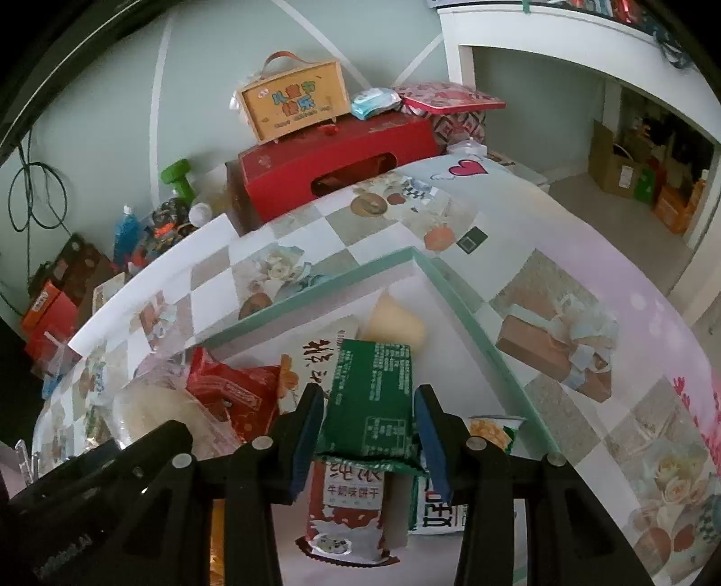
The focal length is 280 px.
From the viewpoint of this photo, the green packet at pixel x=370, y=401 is 131 millimetres away.
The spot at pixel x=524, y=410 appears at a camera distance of 128 millimetres.
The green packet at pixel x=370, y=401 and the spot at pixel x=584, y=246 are 254 millimetres apart.
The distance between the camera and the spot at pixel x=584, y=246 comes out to 206 millimetres.
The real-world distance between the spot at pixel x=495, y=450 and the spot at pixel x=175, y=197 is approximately 667 millimetres.
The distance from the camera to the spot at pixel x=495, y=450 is 71 millimetres.
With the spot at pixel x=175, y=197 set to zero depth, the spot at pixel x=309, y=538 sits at -347 millimetres.
